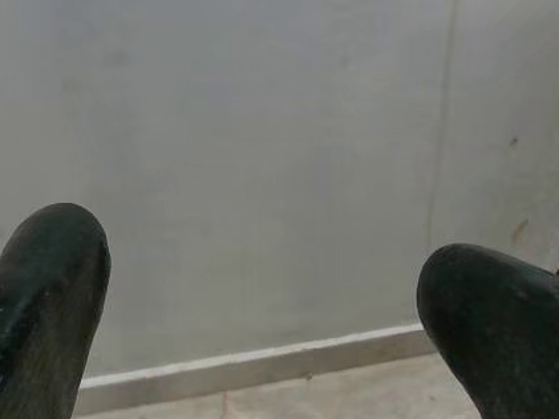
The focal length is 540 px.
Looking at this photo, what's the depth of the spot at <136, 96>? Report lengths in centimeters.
75.7 centimeters from the camera.
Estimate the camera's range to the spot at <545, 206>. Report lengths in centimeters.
Its depth is about 100.8 centimeters.
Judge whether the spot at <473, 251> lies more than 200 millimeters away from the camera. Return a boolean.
false
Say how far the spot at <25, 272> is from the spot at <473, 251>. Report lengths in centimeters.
~7.3 centimeters
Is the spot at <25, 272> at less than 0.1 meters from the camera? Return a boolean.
true
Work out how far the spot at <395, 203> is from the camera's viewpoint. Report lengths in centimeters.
I'd say 92.6 centimeters.
